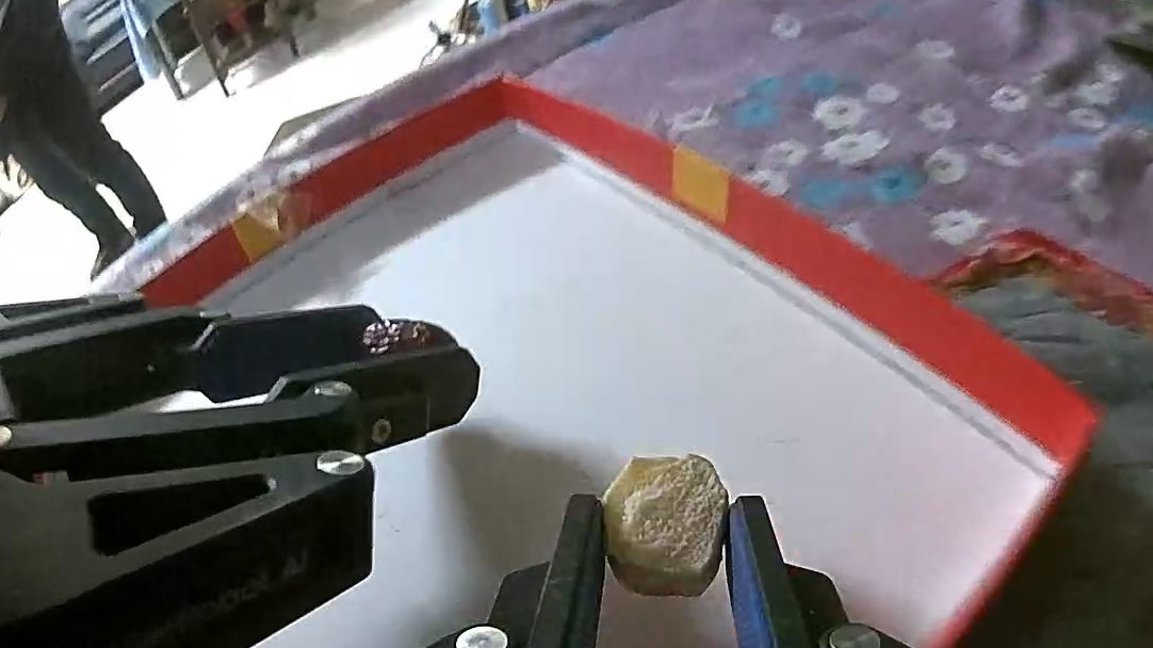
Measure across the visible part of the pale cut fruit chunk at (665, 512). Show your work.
Actual span ≈ 2.6 cm
Edges: (665, 456), (665, 596)
Span in the image = 596 - 456 = 140 px
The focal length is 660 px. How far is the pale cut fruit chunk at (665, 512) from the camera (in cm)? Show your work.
Distance = focal length × actual span / span in the image = 660 × 2.6 / 140 = 12.3 cm
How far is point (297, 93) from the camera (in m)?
2.170
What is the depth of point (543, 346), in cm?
18.8
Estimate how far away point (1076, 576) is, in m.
0.127
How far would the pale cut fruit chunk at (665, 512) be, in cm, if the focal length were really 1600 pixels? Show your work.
Distance = focal length × actual span / span in the image = 1600 × 2.6 / 140 = 29.7 cm
